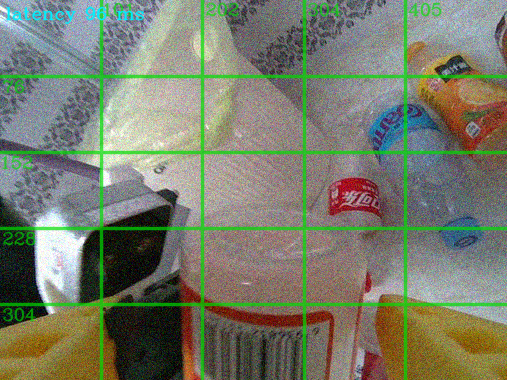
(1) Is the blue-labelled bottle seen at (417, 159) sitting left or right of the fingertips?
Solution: Right
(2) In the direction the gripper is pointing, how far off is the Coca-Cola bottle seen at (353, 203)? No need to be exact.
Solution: 242 millimetres
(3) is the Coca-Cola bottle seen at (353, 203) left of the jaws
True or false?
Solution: False
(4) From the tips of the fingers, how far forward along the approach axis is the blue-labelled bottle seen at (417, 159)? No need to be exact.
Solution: 228 millimetres
